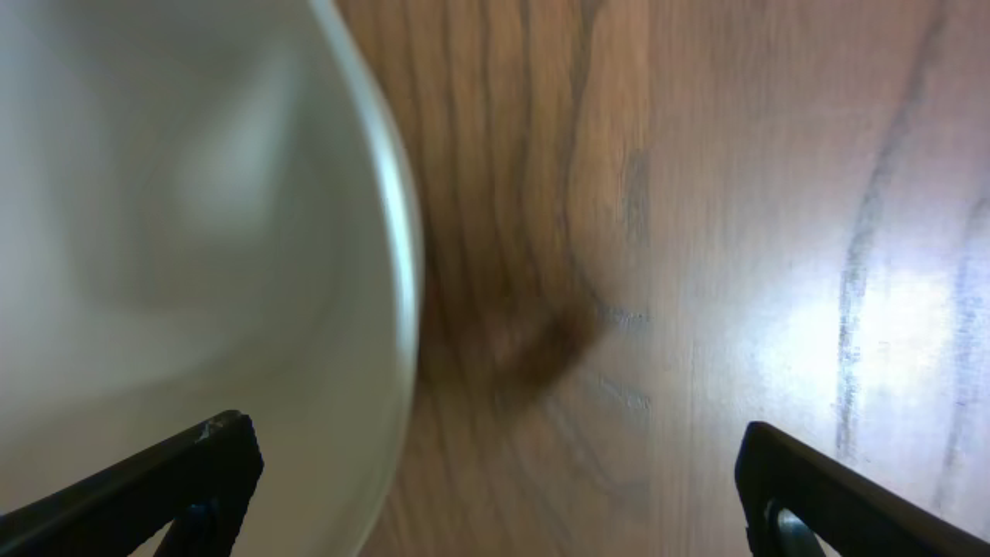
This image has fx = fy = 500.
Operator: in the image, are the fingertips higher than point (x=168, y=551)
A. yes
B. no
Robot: A. yes
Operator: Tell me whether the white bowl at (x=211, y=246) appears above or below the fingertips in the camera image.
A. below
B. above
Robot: B. above
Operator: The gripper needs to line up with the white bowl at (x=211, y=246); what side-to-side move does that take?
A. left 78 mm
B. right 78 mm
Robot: A. left 78 mm
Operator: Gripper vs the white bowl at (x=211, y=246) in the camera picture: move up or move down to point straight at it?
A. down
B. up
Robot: B. up
